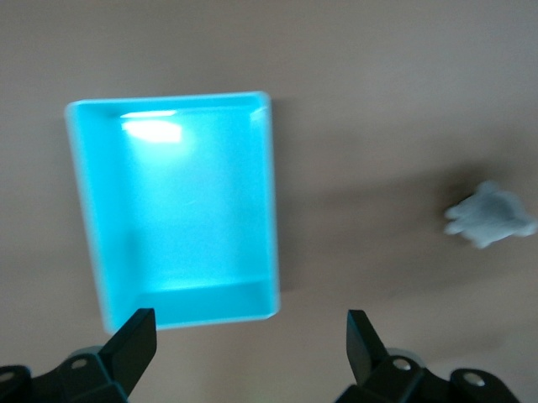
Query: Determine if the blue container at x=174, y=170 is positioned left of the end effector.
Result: Yep
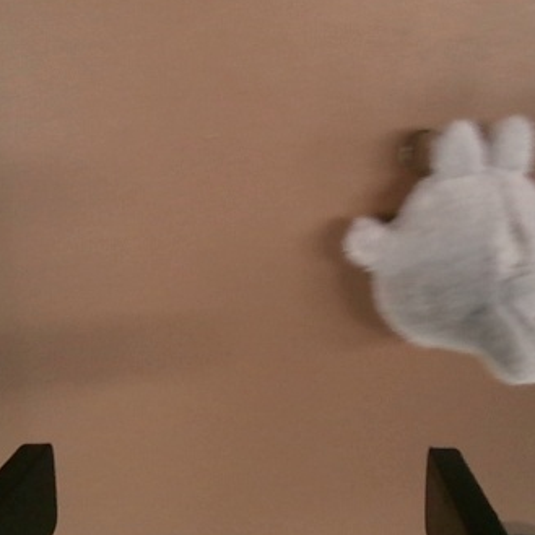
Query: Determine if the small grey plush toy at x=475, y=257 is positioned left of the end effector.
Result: Nope
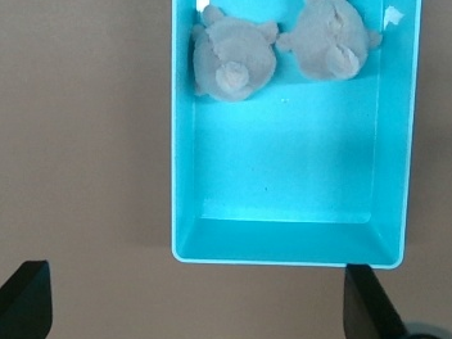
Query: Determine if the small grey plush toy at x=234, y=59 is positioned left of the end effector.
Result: Nope
